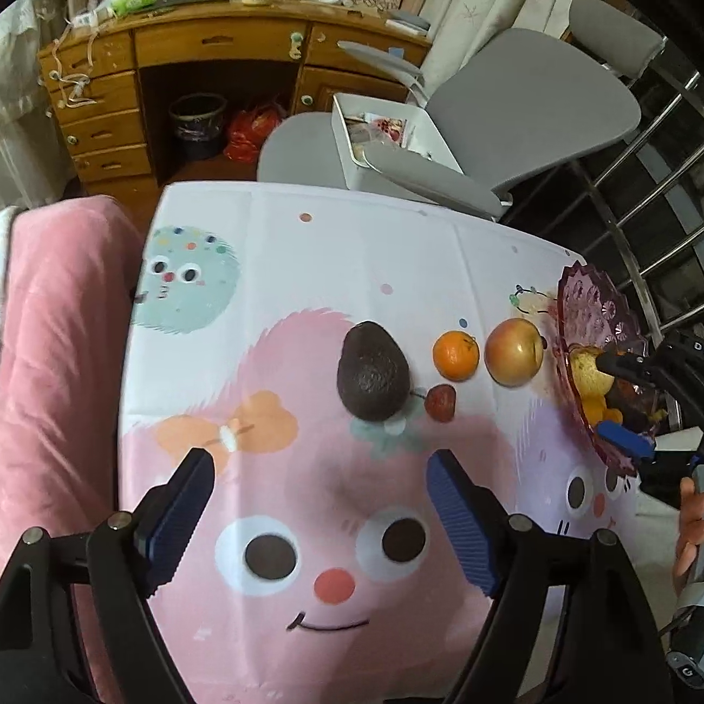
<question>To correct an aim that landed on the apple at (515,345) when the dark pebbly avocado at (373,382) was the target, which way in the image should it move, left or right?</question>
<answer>Left.</answer>
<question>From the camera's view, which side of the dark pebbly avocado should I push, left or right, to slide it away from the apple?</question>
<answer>Right.</answer>
